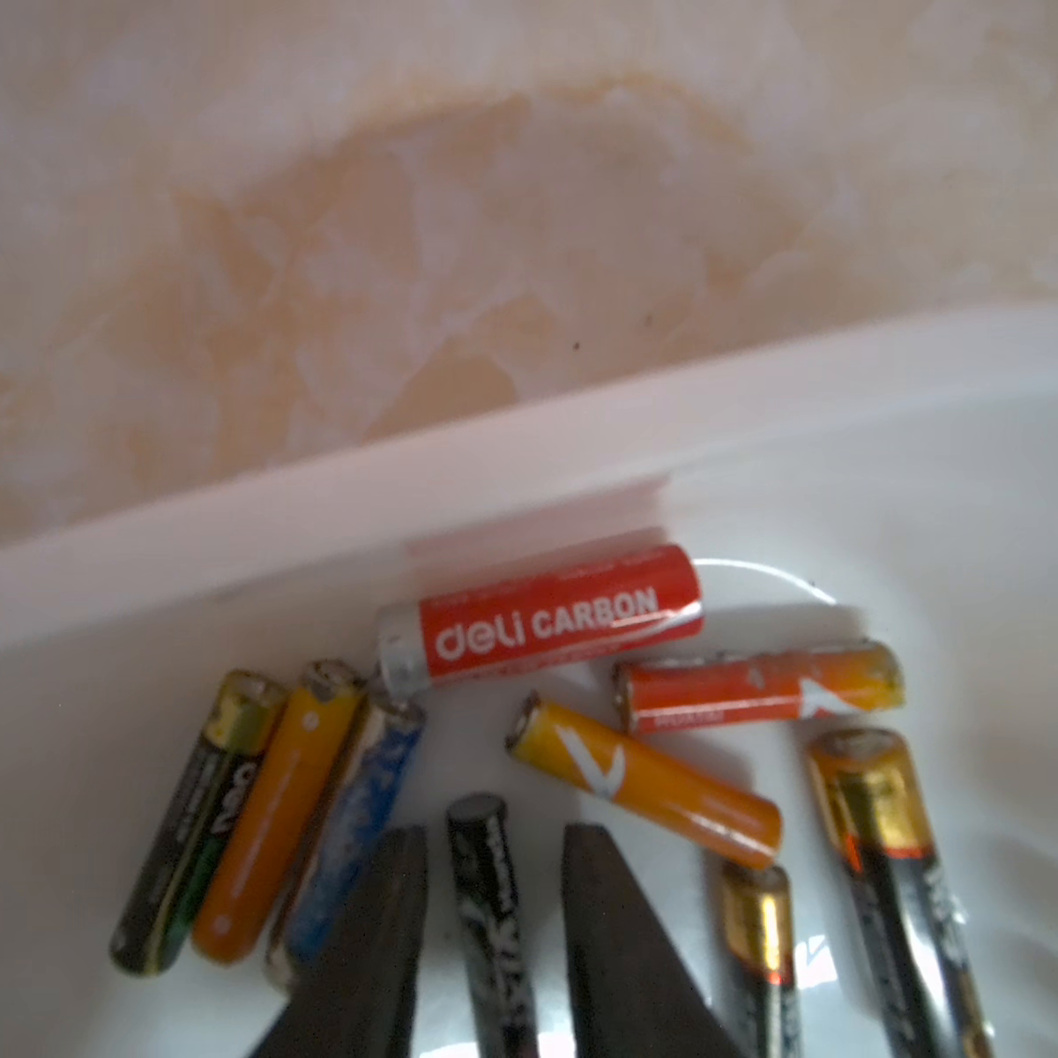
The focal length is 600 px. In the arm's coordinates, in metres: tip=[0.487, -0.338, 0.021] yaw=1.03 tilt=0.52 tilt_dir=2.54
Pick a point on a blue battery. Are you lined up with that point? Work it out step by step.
Blue battery: pixel (368, 777)
Where the gripper would land: (492, 858)
Offset right in the image ≈ -0.019 m
Offset up in the image ≈ 0.014 m
Image right, in the arm's axes = (cos(yaw), sin(yaw)) = (cos(1.03), sin(1.03)) = (0.515, 0.857)
Image up, in the arm's axes = (-sin(yaw), cos(yaw)) = (-0.857, 0.515)
Move = offset right * image right + offset up * image up = -0.019 * (0.515, 0.857) + 0.014 * (-0.857, 0.515) = (-0.022, -0.009) m
New position = tip + move = (0.487, -0.338) + (-0.022, -0.009) = (0.465, -0.347) m
Distance to move = sqrt((-0.022)^2 + (-0.009)^2) = 0.024 m
Lined up (within 0.02 m)? 0.024 >= 0.02, so no
